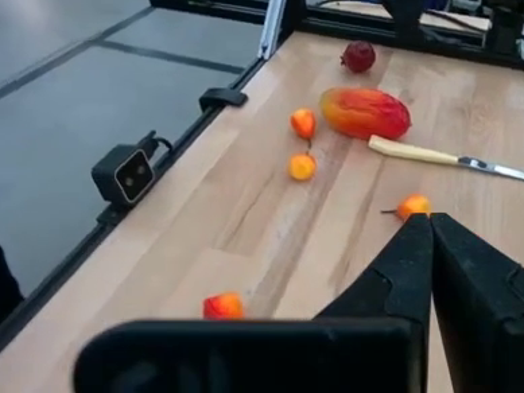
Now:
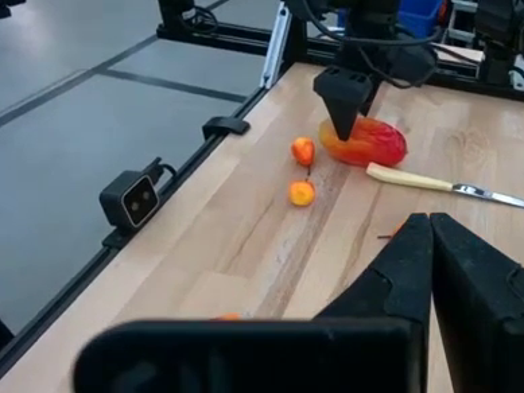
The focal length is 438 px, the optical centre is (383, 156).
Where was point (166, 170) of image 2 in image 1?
[161, 143]
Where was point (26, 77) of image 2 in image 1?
[21, 49]
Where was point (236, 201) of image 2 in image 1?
[234, 175]
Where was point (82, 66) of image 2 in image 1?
[78, 37]
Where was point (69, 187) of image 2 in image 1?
[69, 161]
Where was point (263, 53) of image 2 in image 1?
[261, 21]
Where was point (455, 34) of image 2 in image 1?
[459, 3]
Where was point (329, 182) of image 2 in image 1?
[330, 155]
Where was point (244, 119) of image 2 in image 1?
[242, 90]
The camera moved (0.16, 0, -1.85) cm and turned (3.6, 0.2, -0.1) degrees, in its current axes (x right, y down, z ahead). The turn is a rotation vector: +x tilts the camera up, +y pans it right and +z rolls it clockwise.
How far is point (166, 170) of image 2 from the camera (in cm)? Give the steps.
Same point in image 1: (161, 143)
Lens distortion: small
Without the rotation = (161, 143) rotated by (-3.6, -0.2, 0.1) degrees = (159, 170)
Disparity in x = 159 − 166 = -7 px, too small to triangulate
Depth ≈ 51.9 cm
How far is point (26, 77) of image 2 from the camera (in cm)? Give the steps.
Same point in image 1: (21, 49)
Lens distortion: too large to triangulate
Depth ≈ 222.4 cm
